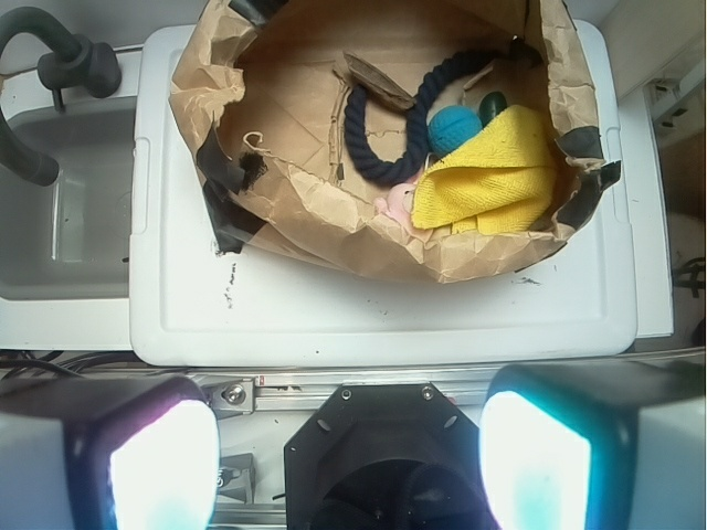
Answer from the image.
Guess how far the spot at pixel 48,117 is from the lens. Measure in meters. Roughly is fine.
0.33 meters.

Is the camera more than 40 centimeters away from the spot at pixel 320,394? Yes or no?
No.

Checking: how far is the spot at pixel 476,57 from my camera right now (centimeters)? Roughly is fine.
31 centimeters.

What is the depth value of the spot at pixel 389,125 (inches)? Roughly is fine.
12 inches.

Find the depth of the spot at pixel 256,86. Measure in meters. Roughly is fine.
0.30 meters.

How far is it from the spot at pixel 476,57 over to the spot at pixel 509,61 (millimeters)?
29 millimeters.

